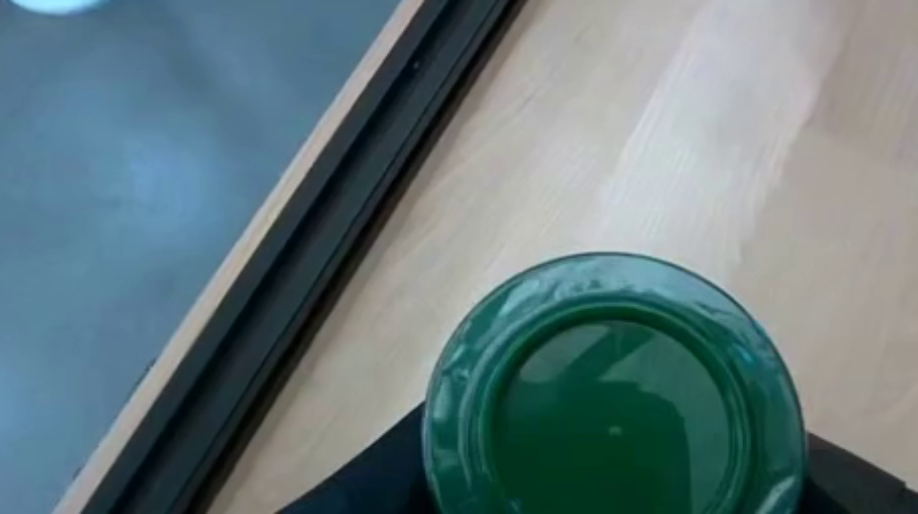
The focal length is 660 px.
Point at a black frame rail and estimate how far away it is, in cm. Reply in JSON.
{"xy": [150, 496], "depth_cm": 16.3}
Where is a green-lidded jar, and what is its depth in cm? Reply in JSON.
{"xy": [616, 442], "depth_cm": 7.2}
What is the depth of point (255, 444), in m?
0.179
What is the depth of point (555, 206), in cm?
19.5
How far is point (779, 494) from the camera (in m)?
0.071
